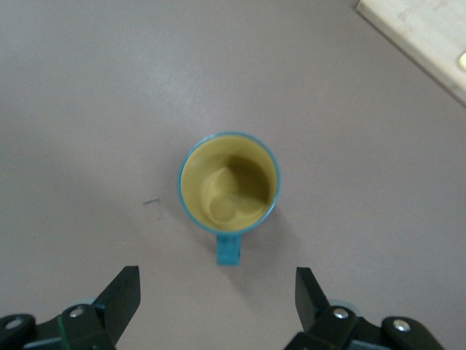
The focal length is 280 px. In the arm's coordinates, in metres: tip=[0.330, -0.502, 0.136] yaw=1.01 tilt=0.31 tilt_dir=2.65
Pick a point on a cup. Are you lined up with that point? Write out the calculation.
Cup: pixel (228, 183)
Going straight down, the gripper lands at: (229, 264)
Offset right in the picture ≈ 0.000 m
Offset up in the picture ≈ 0.086 m
Picture right, in the arm's axes = (cos(yaw), sin(yaw)) = (cos(1.01), sin(1.01)) = (0.532, 0.847)
Picture up, in the arm's axes = (-sin(yaw), cos(yaw)) = (-0.847, 0.532)
Move = offset right * picture right + offset up * picture up = 0.000 * (0.532, 0.847) + 0.086 * (-0.847, 0.532) = (-0.073, 0.046) m
New position = tip + move = (0.330, -0.502) + (-0.073, 0.046) = (0.257, -0.456) m
Length of the move = sqrt((-0.073)^2 + 0.046^2) = 0.086 m
Lined up (within 0.02 m)? 0.086 >= 0.02, so no
